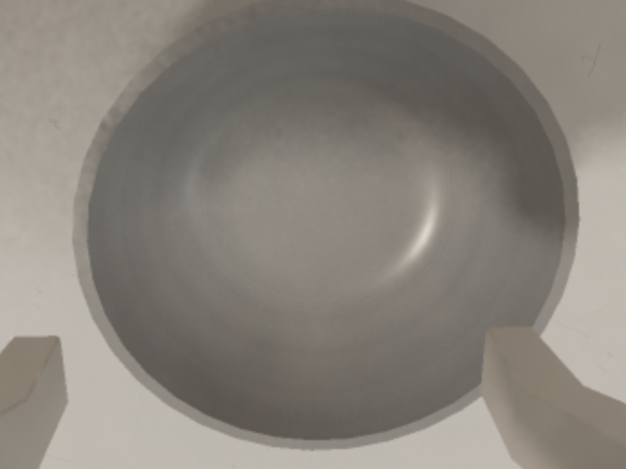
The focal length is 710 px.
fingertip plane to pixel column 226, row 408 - 39 millimetres
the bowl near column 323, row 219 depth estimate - 177 millimetres
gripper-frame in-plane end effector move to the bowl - right 12 millimetres, up 2 millimetres
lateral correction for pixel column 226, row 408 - left
